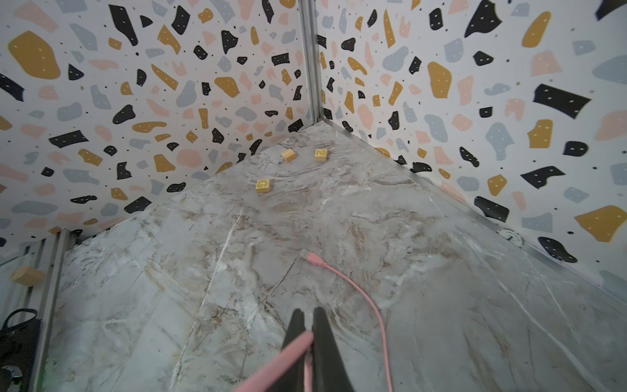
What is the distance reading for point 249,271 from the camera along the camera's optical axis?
39.4 cm

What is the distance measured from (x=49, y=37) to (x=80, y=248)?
380mm

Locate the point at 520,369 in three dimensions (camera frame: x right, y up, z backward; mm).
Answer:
(257, -200, -267)

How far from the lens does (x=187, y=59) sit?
1.619 feet

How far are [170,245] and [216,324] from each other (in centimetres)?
20.0

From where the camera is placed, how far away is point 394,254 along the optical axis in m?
0.380

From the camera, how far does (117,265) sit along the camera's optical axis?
0.438 m

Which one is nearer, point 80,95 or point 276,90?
point 80,95

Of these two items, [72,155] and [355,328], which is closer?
[355,328]

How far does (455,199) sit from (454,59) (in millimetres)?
245

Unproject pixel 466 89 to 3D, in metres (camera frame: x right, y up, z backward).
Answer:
(0.259, 0.160, -0.361)

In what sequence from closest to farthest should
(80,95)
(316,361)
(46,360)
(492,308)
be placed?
(316,361) → (492,308) → (46,360) → (80,95)

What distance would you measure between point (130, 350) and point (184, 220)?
22.9 centimetres

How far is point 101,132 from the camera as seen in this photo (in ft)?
1.554

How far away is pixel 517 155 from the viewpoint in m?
0.343

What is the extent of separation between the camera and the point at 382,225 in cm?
42.2

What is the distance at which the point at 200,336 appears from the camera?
334mm
